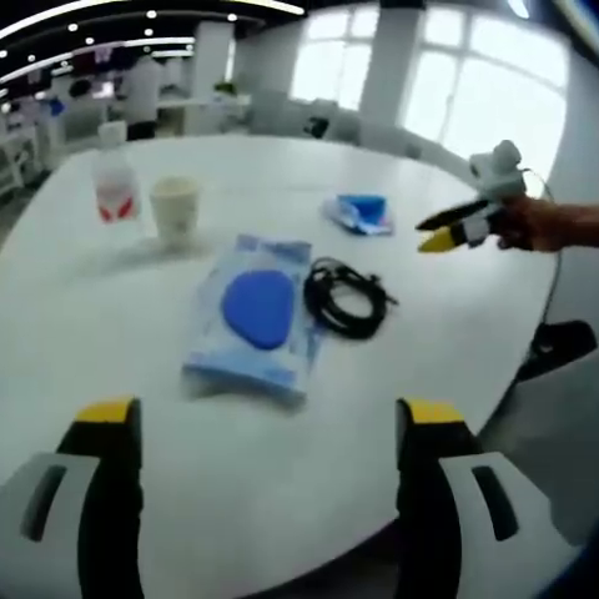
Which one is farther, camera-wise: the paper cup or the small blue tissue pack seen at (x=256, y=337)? the paper cup
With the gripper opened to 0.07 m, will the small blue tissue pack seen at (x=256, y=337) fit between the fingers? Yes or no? no
